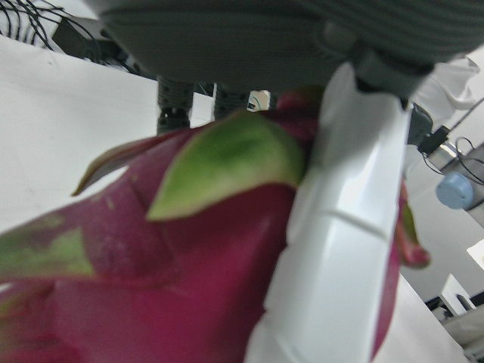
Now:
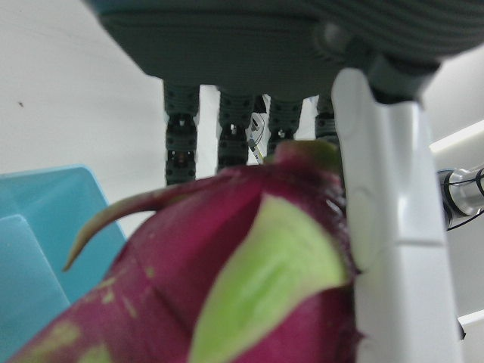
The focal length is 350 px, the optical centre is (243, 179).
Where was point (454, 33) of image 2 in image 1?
on the gripper
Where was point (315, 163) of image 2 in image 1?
moved
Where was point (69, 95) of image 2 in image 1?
hidden
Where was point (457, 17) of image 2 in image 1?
on the gripper
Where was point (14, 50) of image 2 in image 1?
hidden
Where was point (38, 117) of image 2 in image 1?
hidden
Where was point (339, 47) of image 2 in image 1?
on the gripper
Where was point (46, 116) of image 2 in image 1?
hidden
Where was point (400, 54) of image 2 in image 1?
on the gripper
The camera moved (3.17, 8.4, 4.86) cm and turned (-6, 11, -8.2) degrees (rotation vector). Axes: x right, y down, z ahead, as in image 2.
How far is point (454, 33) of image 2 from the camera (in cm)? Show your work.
In image 1: it moves with the camera, so can't triangulate
Depth by eye ≈ 6.5 cm
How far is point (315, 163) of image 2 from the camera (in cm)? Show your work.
In image 1: it moved, so can't triangulate
Depth by eye ≈ 9.2 cm
